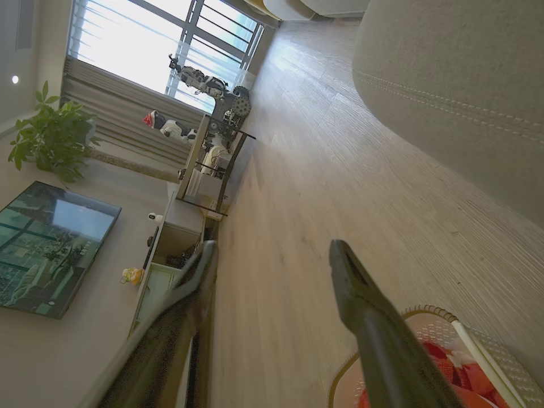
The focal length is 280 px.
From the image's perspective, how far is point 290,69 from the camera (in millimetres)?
2067

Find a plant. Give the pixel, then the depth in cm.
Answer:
[54,135], 296.7 cm

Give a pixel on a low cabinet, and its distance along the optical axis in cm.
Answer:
(175,233), 235.6 cm

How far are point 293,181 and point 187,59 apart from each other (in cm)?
284.5

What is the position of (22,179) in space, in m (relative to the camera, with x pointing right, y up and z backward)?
(-2.466, 0.238, -2.711)

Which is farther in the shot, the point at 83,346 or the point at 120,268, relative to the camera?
the point at 120,268

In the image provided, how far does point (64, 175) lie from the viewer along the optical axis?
2.905m

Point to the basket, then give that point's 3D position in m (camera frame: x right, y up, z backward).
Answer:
[481,345], at (0.263, -0.178, -0.348)

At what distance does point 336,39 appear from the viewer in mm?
1413

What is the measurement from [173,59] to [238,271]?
2527 millimetres

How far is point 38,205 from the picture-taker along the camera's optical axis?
246.1 cm

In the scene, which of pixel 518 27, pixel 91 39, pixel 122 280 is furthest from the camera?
pixel 91 39

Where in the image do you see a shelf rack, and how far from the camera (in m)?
(216,153), 3.098 m

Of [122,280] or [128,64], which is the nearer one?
[122,280]

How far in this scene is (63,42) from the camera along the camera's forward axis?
10.025 feet

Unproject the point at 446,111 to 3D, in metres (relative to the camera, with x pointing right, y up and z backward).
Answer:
(0.183, 0.097, -0.292)

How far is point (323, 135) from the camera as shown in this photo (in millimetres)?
1215

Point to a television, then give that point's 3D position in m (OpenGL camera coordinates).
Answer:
[22,249], at (-1.900, -0.349, -2.094)

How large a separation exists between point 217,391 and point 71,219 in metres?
1.982

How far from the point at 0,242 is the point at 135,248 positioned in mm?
954

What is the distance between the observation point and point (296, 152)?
144.9 centimetres

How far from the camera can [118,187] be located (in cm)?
300.1
